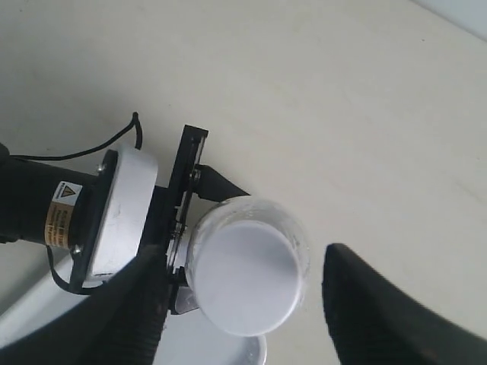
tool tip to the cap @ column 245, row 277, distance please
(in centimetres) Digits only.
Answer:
0.5
